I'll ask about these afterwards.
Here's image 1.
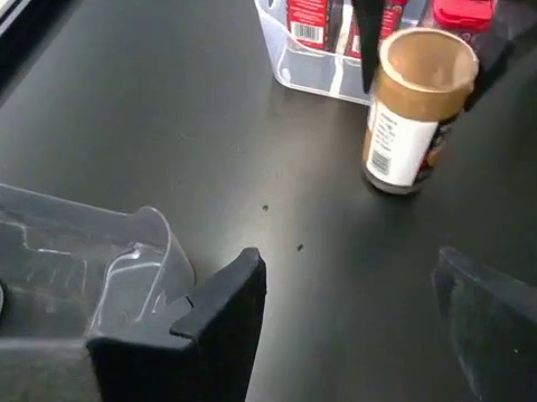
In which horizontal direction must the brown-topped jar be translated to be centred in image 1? left
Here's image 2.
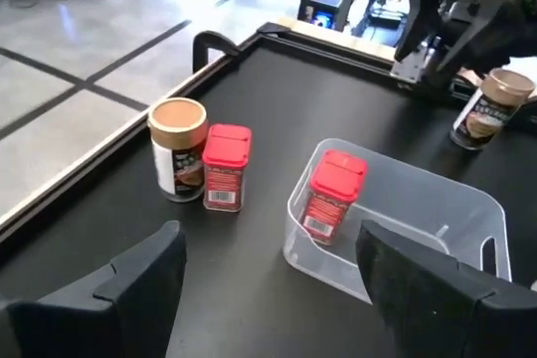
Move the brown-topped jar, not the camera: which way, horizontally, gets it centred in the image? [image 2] right
